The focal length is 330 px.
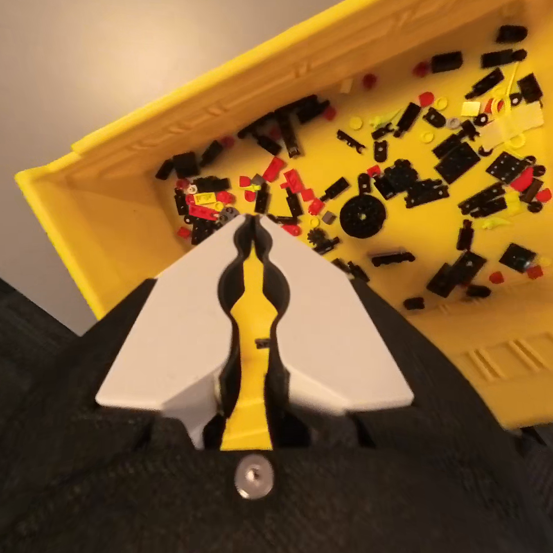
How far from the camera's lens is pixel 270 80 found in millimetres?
150

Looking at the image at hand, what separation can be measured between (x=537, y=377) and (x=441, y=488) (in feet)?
0.617

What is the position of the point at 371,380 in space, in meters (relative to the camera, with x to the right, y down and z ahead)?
(0.019, 0.021, 0.072)

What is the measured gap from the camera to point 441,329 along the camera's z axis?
24.3cm

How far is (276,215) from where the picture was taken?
0.804 feet

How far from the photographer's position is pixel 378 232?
0.806ft

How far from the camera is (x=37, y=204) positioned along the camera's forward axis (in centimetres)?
14.5

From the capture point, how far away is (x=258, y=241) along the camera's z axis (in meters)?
0.126

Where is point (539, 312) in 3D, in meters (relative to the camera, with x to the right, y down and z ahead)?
(0.170, 0.022, 0.228)

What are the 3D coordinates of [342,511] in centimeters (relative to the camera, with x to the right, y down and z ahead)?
(0.9, 3.3, 5.0)

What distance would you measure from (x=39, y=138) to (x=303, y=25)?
0.229m

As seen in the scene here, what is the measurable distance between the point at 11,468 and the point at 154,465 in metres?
0.025

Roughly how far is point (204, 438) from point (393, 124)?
9.72 inches

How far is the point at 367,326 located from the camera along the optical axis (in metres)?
0.084

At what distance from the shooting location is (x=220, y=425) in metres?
0.237

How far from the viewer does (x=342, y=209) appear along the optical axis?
0.240m

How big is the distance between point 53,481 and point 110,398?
1.5cm
